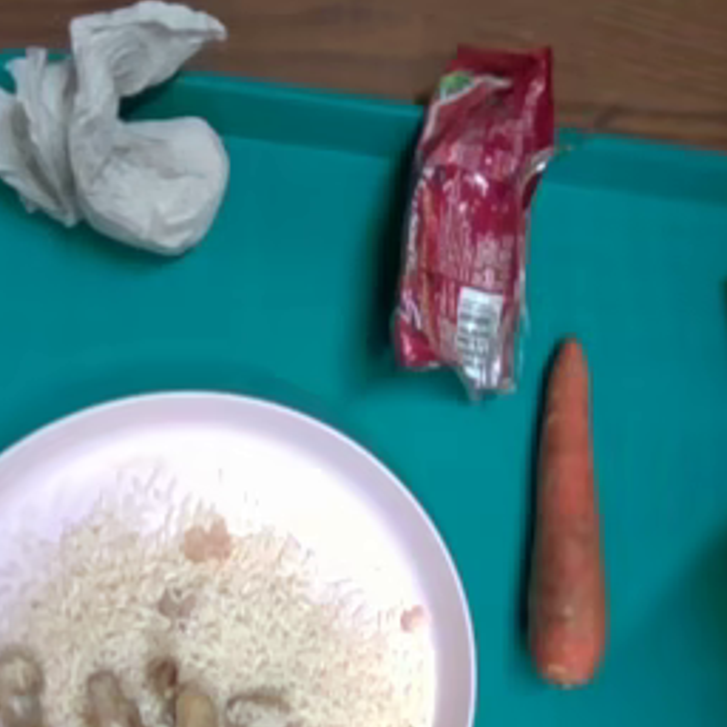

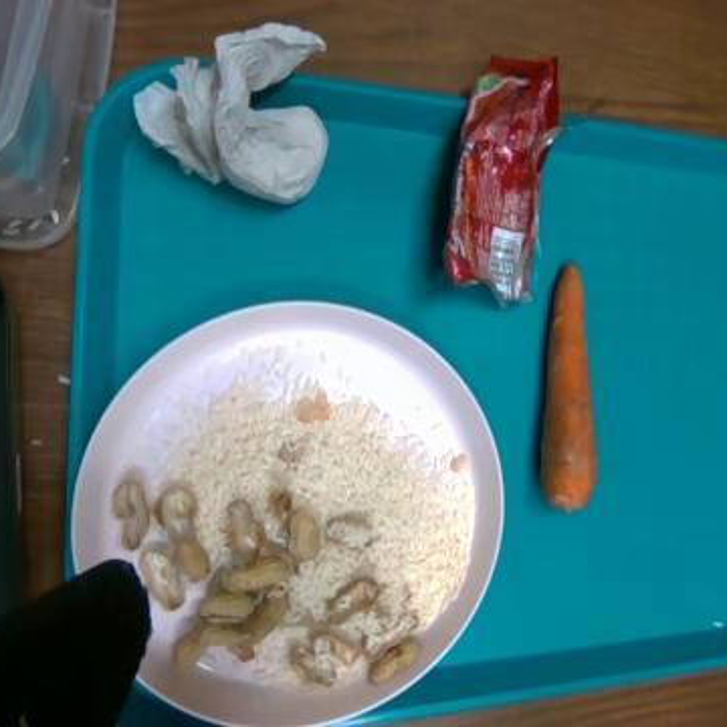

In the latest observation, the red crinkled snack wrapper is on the right.
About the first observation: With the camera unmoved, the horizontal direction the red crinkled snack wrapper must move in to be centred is left.
